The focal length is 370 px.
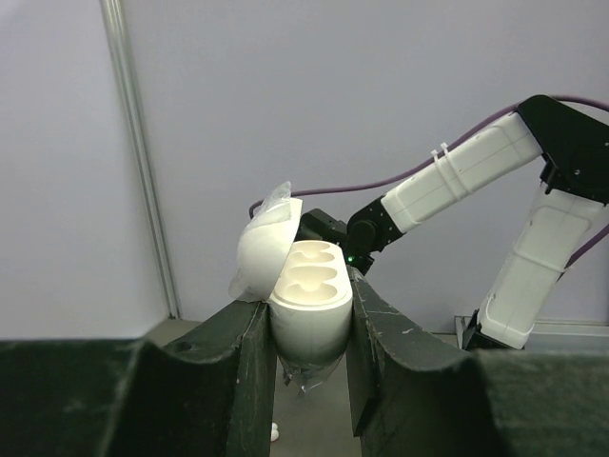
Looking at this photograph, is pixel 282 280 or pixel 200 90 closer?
pixel 282 280

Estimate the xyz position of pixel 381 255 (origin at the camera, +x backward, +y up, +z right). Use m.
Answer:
(-0.824, -0.059, 0.159)

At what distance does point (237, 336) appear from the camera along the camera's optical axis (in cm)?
8.2

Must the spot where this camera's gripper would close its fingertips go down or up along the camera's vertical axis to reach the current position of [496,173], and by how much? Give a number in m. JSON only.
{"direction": "up", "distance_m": 0.081}

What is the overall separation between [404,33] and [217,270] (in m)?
0.685

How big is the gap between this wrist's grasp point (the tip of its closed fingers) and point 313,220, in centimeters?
37.7

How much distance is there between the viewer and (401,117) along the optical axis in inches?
28.98

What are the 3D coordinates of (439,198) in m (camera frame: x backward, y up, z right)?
(-0.438, 0.036, 0.153)

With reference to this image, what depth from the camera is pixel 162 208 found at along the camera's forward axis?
0.959 metres

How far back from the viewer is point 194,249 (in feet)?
3.158

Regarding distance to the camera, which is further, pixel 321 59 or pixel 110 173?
pixel 110 173

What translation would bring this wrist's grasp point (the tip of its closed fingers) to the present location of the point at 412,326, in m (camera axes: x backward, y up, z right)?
(0.060, -0.004, 0.024)

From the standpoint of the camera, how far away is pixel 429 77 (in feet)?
2.304

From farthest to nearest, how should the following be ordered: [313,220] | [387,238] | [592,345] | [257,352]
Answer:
[592,345] → [313,220] → [387,238] → [257,352]

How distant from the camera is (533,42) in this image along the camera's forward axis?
641 mm

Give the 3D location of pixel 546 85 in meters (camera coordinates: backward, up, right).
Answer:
(-0.653, 0.255, 0.422)

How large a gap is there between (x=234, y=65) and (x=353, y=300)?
0.812m

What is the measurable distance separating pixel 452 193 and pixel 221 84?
604 millimetres

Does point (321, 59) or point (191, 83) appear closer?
point (321, 59)

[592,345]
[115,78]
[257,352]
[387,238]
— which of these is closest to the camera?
[257,352]

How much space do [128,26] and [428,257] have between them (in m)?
0.861

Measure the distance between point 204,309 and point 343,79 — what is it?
2.226 feet

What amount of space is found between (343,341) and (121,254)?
889mm

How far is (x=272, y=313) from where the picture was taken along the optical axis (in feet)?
0.339

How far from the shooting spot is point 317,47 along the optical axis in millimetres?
747

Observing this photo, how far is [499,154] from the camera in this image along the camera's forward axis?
1.326 ft

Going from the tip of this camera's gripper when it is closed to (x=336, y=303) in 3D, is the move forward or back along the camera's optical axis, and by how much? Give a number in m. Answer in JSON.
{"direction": "back", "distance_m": 0.051}
